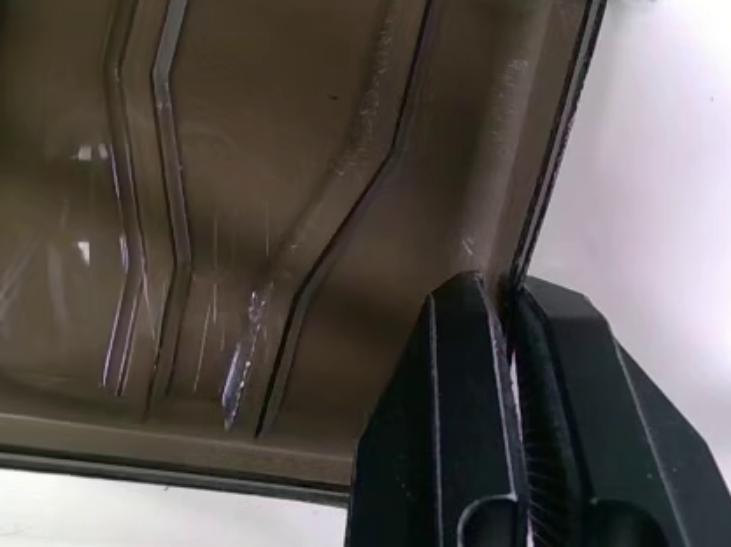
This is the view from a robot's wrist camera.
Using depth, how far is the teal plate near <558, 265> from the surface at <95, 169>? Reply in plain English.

I can't tell, because I don't see any teal plate.

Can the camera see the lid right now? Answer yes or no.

Yes.

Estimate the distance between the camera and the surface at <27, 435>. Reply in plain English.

It's roughly 9.0 centimetres from the lens.

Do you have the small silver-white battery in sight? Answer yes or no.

No.

